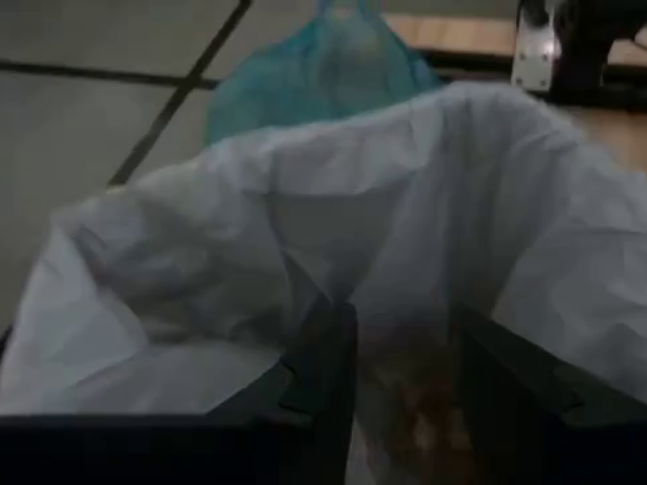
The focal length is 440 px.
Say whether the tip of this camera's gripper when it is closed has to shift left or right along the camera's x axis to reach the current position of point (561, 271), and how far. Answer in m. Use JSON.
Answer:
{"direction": "right", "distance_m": 0.078}

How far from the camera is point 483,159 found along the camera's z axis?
0.618 feet

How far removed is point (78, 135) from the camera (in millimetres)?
1870

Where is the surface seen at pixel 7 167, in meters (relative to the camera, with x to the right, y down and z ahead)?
(-1.231, -0.293, 1.834)

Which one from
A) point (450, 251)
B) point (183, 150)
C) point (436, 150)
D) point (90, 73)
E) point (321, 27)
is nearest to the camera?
point (436, 150)

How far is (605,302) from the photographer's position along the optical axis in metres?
0.152

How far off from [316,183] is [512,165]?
8.5cm

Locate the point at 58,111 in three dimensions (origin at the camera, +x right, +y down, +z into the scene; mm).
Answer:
(-1127, -563, 1984)

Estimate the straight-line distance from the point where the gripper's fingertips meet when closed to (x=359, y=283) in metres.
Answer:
0.128

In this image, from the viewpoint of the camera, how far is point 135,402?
15.3 cm

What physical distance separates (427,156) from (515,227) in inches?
2.10

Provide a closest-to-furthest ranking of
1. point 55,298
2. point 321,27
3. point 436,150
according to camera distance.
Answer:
1. point 55,298
2. point 436,150
3. point 321,27

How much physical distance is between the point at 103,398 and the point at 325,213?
0.109 meters

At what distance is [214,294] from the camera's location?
216 mm

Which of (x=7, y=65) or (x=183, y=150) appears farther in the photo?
(x=7, y=65)

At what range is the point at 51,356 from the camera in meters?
0.147

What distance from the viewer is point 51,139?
1888 mm

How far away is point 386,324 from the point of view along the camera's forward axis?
0.843 ft

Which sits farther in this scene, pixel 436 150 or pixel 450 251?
pixel 450 251

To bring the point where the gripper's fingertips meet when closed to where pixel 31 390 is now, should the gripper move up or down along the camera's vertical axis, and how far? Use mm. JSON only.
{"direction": "down", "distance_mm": 25}

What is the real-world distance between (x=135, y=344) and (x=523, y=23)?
0.675 meters

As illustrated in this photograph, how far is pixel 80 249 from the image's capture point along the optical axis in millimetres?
171

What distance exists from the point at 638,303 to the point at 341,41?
46.3 cm

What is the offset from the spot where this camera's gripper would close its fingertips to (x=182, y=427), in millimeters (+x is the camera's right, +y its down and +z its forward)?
(-33, -5, -72)

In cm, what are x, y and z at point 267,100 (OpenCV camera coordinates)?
(-6.3, -16.4, 51.4)

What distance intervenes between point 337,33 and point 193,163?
0.406 m

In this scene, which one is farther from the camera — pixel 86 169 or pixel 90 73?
pixel 90 73
